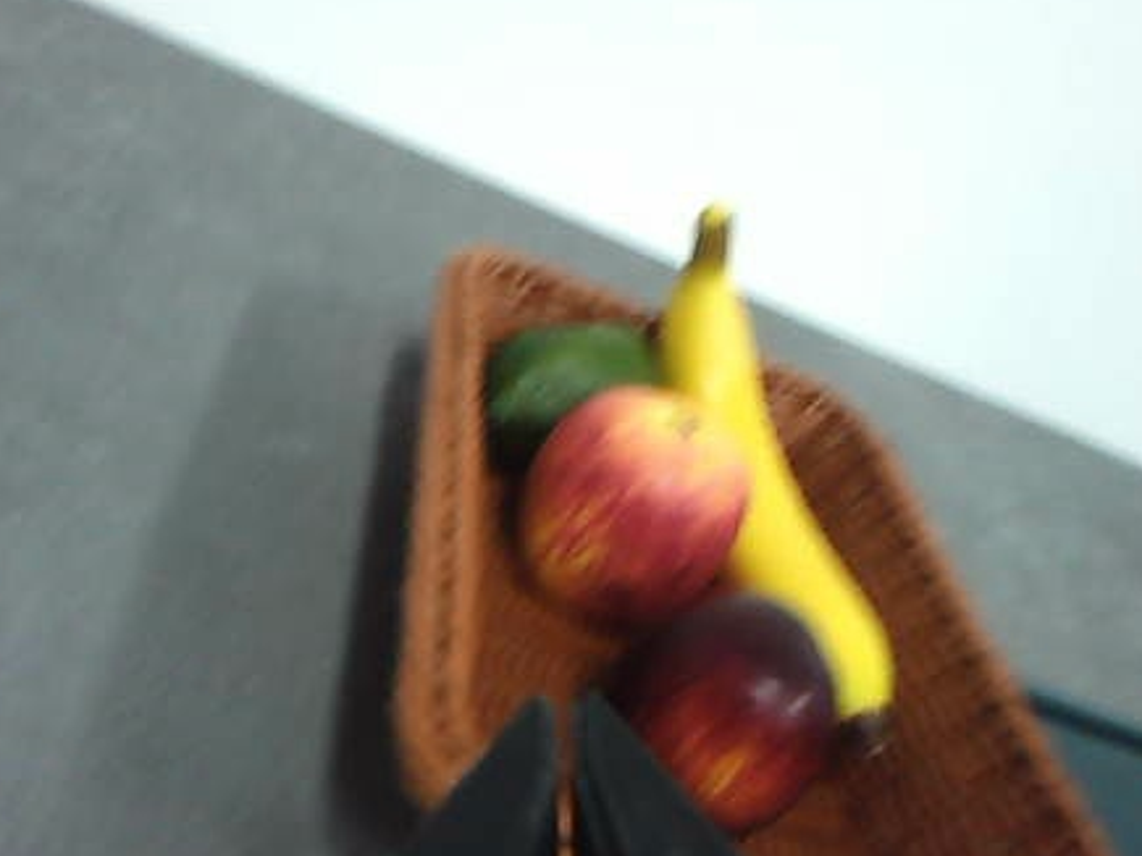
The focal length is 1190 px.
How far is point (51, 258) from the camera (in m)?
0.430
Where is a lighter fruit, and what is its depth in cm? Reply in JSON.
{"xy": [631, 502], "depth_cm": 35.0}
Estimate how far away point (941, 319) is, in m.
0.807
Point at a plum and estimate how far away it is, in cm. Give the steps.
Pixel: (731, 710)
Edge pixels: (676, 625), (805, 791)
Span in the image = √((805 − 676)² + (791 − 625)²) = 210 px
Real span ≈ 5.3 cm
Distance = focal length × real span ÷ span in the image = 1190 × 5.3 ÷ 210 = 30.0 cm
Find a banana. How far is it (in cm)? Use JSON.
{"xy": [770, 497], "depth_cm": 41.5}
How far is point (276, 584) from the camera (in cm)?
34.3
